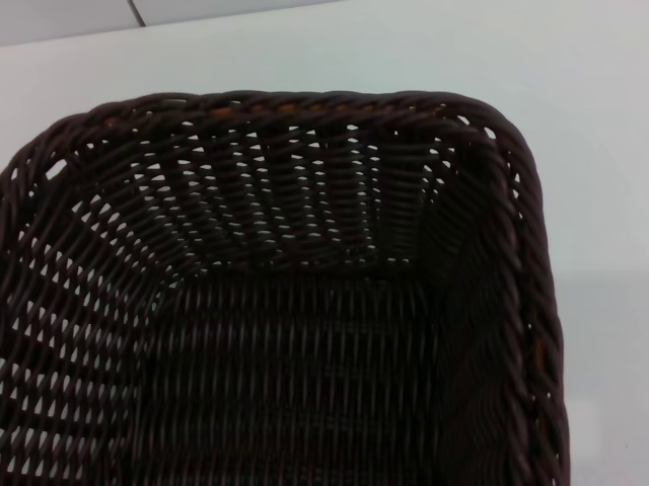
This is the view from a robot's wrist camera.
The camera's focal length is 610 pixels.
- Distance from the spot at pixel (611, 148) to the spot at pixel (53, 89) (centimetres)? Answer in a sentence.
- The spot at pixel (53, 89) and the spot at pixel (611, 148) sit about 34.0 centimeters from each other.
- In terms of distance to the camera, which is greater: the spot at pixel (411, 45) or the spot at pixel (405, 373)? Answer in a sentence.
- As for the spot at pixel (411, 45) and the spot at pixel (405, 373), the farther away is the spot at pixel (411, 45).
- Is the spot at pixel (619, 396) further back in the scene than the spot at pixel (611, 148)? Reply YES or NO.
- NO
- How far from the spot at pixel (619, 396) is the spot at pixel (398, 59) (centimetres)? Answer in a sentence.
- The Euclidean distance from the spot at pixel (398, 59) to the spot at pixel (619, 396) measures 22.4 centimeters.
